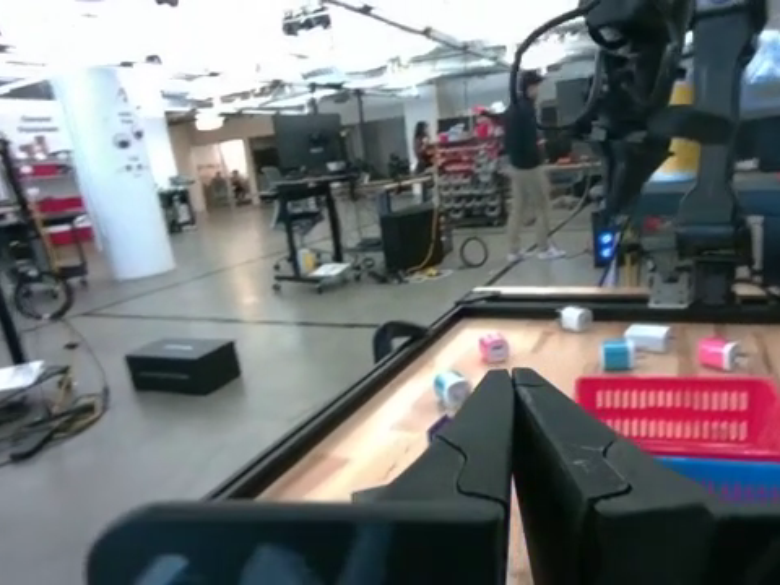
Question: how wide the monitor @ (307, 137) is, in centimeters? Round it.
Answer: It measures about 47 cm.

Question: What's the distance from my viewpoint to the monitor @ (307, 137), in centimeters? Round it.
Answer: The monitor @ (307, 137) sits about 381 cm away.

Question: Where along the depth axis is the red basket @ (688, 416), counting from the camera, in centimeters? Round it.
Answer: The red basket @ (688, 416) sits about 44 cm away.

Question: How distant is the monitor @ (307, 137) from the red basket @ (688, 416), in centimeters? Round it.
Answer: My estimate is 384 cm.

